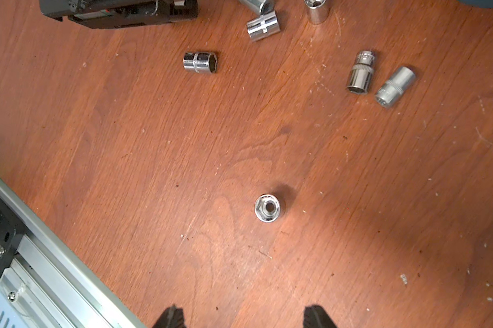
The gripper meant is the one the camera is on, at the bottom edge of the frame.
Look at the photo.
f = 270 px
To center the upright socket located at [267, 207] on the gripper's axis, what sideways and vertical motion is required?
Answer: right by 0.5 inches, then down by 1.1 inches
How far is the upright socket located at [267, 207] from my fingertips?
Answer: 4.5 inches
